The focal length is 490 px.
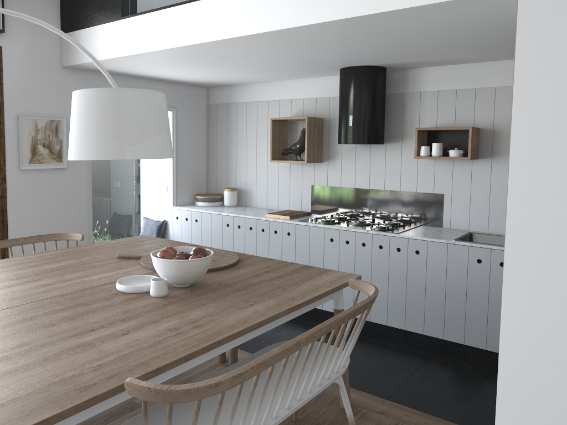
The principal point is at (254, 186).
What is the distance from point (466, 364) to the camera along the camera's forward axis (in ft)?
11.8

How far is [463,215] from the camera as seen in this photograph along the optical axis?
4.16 metres

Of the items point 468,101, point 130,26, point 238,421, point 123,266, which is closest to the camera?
point 238,421

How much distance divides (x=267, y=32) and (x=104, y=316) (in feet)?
6.28

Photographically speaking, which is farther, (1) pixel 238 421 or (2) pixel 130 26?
(2) pixel 130 26

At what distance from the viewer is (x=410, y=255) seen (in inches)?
153

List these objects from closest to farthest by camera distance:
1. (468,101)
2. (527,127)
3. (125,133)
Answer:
(527,127)
(125,133)
(468,101)

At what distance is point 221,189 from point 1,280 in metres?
3.48

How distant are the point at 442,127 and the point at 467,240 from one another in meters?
1.00

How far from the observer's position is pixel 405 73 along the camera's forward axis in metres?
4.41

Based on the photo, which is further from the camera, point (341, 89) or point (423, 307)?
point (341, 89)

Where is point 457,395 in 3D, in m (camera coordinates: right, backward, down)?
(1.31, -3.15, 1.35)

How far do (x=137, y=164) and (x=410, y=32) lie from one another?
380 centimetres

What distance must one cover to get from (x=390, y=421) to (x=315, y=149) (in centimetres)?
280

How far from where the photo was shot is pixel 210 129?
592 cm

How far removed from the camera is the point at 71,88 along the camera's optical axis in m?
4.51

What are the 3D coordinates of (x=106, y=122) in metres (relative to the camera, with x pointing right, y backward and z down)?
(-0.60, -1.96, -0.25)

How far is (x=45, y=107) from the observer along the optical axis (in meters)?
4.33

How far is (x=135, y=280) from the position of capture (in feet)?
8.29

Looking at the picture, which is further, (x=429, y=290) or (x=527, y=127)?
(x=429, y=290)

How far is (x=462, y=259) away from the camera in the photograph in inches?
143

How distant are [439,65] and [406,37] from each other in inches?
48.3

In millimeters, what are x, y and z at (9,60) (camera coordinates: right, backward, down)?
(-2043, -4064, -1049)
